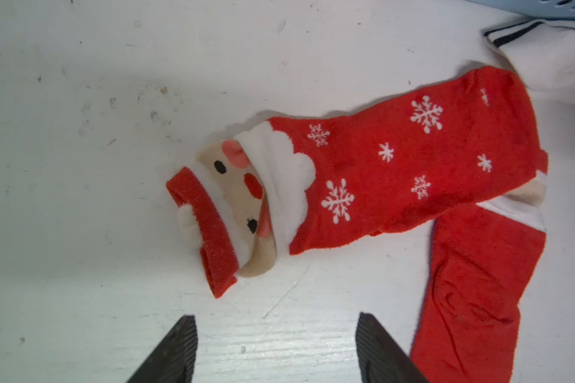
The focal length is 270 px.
the red Santa sock seen at (488, 237) fingertip range = 18 centimeters
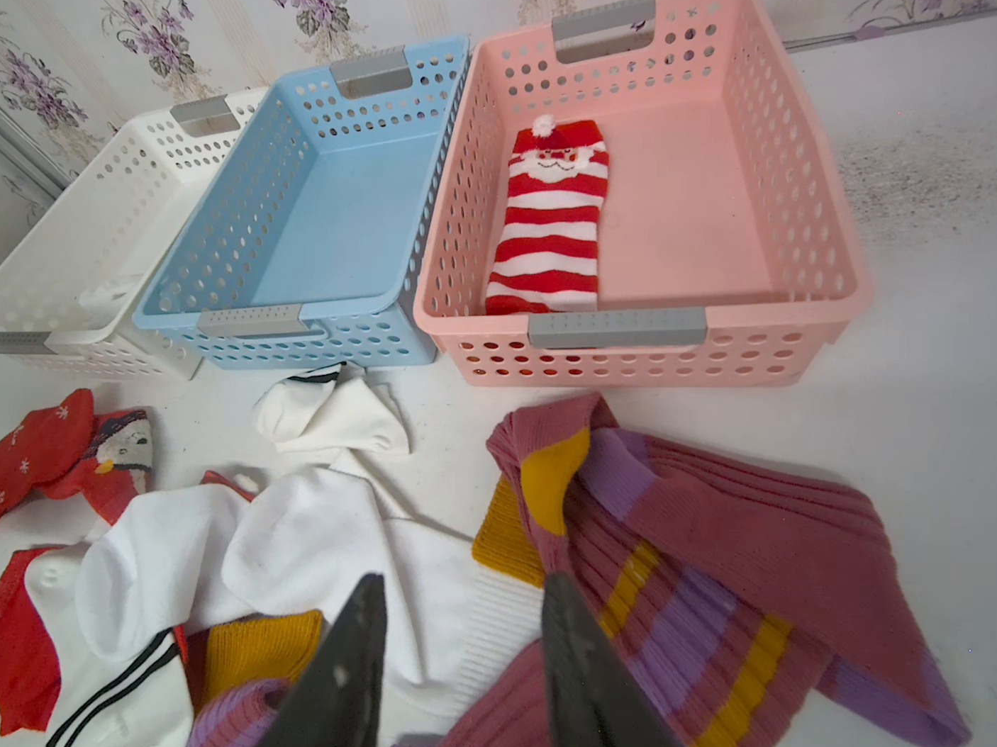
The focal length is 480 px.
the blue basket seen at (283, 284) fingertip range = 39 centimeters
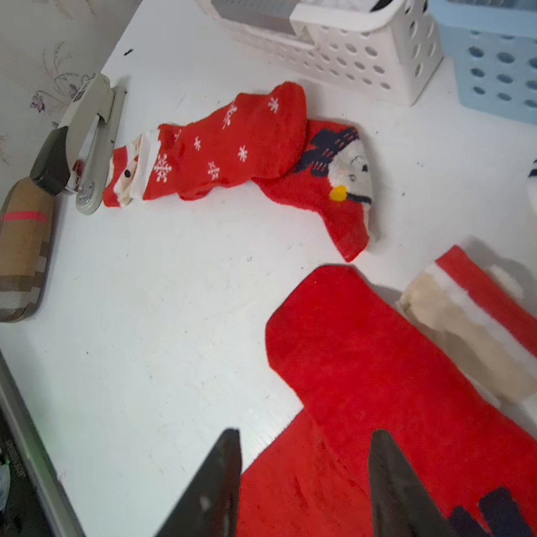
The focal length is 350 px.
the white basket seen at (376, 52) fingertip range = 20 centimeters
